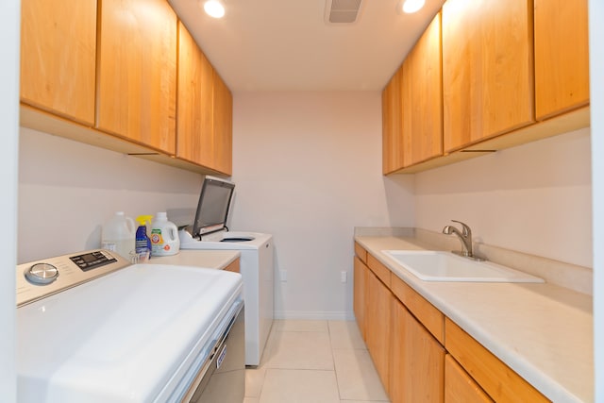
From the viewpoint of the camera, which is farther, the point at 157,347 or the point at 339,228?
the point at 339,228

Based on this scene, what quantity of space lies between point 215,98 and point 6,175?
2084 millimetres

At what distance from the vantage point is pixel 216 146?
7.39ft

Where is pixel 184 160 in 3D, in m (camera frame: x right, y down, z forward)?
(-0.82, -0.28, 1.77)

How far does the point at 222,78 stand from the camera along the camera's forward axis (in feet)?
7.79

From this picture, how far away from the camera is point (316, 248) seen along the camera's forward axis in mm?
2688

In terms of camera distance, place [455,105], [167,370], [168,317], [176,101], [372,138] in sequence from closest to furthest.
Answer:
[167,370] → [168,317] → [455,105] → [176,101] → [372,138]

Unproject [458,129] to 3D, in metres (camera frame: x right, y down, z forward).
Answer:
(0.82, -0.38, 1.33)

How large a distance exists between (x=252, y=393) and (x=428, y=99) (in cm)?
221

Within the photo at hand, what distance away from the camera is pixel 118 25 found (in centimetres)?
109

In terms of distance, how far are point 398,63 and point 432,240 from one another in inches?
60.1

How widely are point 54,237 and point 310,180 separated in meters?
2.00

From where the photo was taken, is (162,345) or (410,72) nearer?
(162,345)

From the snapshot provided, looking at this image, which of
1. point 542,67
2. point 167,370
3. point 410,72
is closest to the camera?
point 167,370

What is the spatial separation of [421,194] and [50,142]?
2691mm

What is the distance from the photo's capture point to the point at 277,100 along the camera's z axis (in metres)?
2.70

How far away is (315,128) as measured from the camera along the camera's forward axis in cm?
270

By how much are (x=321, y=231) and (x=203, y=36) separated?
6.41 ft

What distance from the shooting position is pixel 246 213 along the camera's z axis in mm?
2709

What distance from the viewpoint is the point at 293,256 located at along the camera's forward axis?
2.69 metres

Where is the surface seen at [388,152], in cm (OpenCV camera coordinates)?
(83, -47, 245)

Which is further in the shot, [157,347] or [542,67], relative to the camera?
[542,67]

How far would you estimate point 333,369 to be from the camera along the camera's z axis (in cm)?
188
